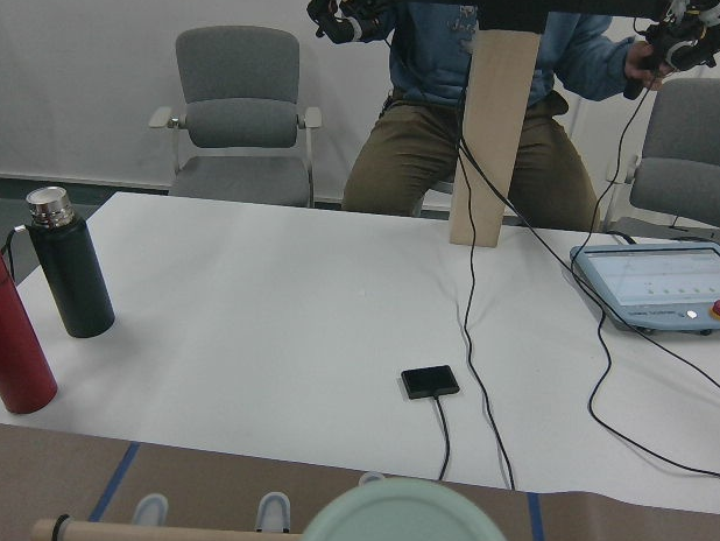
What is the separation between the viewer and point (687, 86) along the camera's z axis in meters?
1.651

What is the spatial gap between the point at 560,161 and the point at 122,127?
6.392 ft

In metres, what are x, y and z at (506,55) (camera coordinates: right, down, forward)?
(0.231, -0.340, 0.856)

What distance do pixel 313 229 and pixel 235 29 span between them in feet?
3.928

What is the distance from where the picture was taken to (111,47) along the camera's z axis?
86.41 inches

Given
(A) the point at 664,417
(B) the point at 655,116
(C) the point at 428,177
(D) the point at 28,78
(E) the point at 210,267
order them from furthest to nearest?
(D) the point at 28,78
(B) the point at 655,116
(C) the point at 428,177
(E) the point at 210,267
(A) the point at 664,417

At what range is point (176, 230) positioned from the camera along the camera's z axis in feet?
3.562

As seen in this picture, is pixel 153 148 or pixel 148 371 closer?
pixel 148 371

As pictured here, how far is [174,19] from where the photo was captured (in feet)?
6.919

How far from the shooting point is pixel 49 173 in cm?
257.8

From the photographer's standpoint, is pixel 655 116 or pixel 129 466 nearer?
pixel 129 466

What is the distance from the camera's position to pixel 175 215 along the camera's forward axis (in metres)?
1.133

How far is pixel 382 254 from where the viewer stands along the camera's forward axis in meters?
1.039

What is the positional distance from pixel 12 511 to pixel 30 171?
2.533 meters

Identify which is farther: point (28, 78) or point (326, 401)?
point (28, 78)

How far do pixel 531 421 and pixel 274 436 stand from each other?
0.344 m

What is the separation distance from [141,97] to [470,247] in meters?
1.825

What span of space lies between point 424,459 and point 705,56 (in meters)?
0.747

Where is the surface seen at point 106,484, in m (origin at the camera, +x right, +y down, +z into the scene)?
(-0.242, 0.205, 0.516)

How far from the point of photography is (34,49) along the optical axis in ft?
7.321

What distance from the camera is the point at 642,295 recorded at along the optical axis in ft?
2.989

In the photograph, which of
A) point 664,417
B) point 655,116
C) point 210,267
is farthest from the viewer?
point 655,116

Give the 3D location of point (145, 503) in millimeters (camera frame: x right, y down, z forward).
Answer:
(-133, 143, 333)
